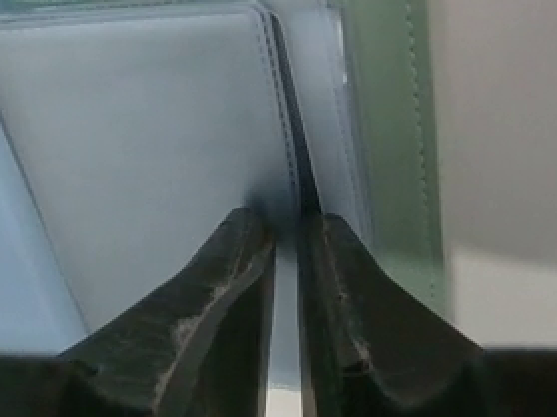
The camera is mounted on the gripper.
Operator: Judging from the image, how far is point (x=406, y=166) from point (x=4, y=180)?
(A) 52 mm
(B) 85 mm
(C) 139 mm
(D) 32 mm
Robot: (B)
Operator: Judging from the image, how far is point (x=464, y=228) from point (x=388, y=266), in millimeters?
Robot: 17 mm
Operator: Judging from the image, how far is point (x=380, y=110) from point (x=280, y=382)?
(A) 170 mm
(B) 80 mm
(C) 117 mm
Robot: (B)
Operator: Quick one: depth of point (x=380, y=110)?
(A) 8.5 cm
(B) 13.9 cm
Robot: (B)
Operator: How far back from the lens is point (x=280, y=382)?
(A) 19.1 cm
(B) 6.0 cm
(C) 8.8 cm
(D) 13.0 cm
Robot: (A)
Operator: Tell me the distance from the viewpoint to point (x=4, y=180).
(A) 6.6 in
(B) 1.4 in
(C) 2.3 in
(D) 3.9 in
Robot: (A)
